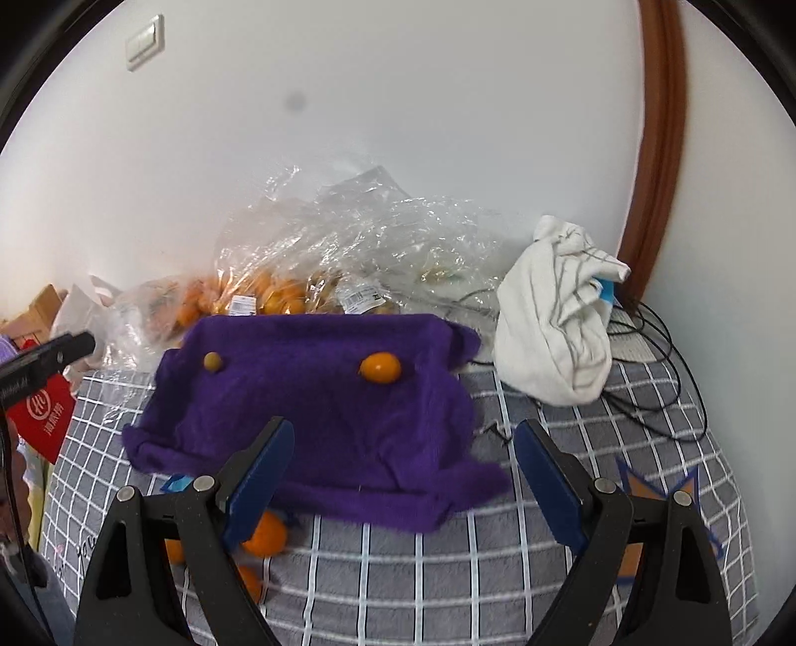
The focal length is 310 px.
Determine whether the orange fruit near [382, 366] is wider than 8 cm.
No.
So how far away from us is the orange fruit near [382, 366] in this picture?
The orange fruit near [382, 366] is at a depth of 30.4 cm.
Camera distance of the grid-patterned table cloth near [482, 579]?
The depth of the grid-patterned table cloth near [482, 579] is 17.6 cm.
